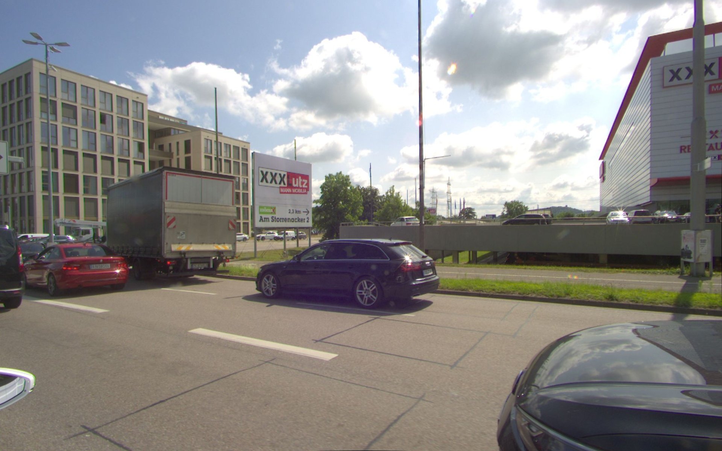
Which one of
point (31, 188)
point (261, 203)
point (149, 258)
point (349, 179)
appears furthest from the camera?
point (31, 188)

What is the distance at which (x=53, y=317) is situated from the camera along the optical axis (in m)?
7.24

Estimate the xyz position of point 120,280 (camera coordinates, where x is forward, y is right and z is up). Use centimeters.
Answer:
(1088, -711, -137)

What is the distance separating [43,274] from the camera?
35.4ft

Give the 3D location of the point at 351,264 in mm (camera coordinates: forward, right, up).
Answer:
(8046, -226, -669)

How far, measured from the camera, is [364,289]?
786cm

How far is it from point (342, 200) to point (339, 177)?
8.53 ft

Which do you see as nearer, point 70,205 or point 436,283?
point 436,283

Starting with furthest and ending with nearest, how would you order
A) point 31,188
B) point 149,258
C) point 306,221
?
point 31,188, point 306,221, point 149,258

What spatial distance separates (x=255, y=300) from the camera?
29.4ft

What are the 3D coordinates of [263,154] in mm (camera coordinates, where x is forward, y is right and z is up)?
(21942, -5828, 4463)

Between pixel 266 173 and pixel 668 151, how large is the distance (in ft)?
207

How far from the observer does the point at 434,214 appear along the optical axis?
6822 centimetres

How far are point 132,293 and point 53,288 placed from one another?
2090 millimetres

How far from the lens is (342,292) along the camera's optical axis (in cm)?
817

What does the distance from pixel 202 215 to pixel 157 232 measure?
149cm

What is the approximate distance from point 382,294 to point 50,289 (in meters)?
10.4

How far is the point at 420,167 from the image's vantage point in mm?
15439

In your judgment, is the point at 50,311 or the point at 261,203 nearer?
the point at 50,311

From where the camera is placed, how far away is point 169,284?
41.6 ft

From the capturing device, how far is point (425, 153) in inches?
604

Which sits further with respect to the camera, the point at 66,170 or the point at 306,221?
the point at 66,170

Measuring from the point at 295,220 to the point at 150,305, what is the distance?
1598 centimetres
